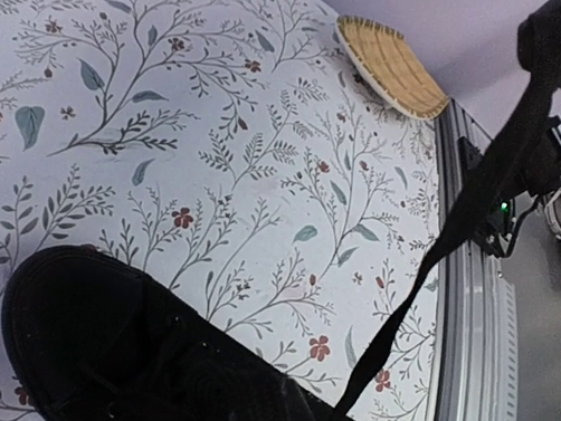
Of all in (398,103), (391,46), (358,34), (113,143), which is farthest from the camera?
(391,46)

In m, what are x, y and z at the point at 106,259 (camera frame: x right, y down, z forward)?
(-0.077, 0.022, 0.157)

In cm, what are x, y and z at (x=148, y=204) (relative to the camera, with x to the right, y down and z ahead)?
(-7.9, -0.3, 22.0)

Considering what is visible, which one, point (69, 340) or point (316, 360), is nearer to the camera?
point (69, 340)

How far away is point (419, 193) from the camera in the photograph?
399 mm

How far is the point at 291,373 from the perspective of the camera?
8.77 inches

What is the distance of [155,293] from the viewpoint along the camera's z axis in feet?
0.53

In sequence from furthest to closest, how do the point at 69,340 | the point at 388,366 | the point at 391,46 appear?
the point at 391,46 → the point at 388,366 → the point at 69,340

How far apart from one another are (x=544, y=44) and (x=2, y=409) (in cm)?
25.6

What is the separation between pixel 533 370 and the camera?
0.40m

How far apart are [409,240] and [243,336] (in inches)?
7.94

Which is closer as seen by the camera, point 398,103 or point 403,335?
point 403,335

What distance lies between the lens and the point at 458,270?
0.38 meters

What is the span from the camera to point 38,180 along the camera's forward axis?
185 millimetres

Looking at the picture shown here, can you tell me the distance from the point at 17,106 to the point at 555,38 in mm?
271

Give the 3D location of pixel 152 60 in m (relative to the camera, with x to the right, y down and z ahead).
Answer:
(-0.100, -0.118, 0.272)

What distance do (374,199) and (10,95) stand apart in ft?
1.01

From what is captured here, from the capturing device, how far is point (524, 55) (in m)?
0.10

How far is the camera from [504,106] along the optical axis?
0.63m

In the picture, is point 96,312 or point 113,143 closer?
point 96,312

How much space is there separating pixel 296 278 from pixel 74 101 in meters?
0.19

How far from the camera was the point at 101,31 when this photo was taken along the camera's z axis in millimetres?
256

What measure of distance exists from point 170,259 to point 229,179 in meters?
0.08
